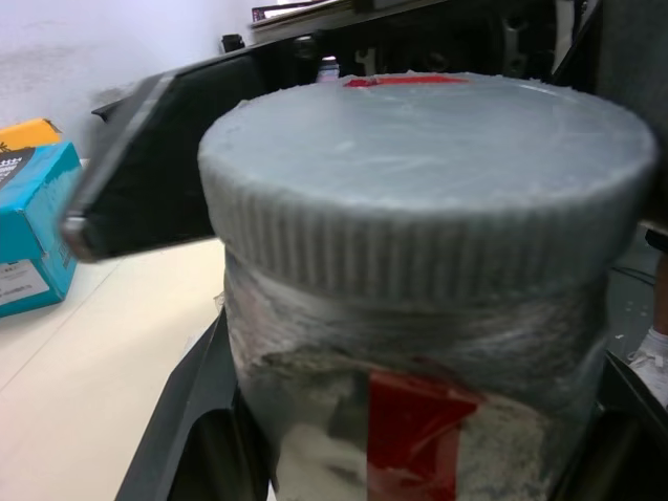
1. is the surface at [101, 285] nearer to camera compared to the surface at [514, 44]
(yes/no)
no
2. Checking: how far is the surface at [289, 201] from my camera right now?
I'd say 47 millimetres.
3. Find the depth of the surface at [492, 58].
The depth is 88 millimetres.
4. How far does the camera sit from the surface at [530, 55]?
About 87 millimetres from the camera.
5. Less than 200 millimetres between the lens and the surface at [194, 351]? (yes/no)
yes
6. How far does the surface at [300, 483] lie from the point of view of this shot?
Around 62 millimetres.
